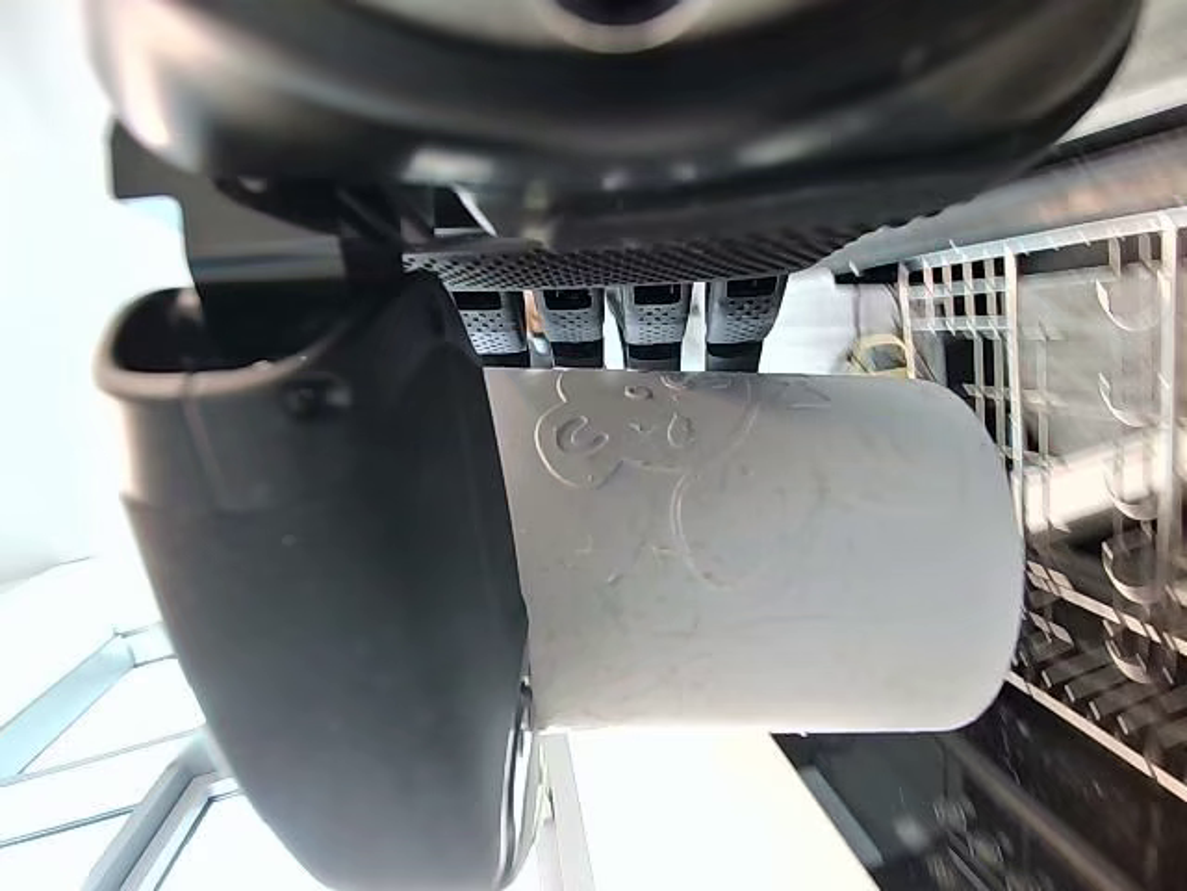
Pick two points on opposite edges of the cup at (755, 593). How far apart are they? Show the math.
Real span ≈ 5.9 cm
Opposite edges: (755, 728), (757, 375)
Span in pixels = √((757 - 755)² + (728 - 375)²) = 353 px
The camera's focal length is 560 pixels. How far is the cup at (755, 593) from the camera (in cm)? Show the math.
Distance = focal length · real span / span in pixels = 560 · 5.9 / 353 = 9.4 cm
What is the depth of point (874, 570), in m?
0.087
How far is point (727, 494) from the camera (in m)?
0.089
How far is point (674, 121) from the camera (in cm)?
4.6
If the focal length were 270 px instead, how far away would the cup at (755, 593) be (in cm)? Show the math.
Distance = focal length · real span / span in pixels = 270 · 5.9 / 353 = 4.5 cm
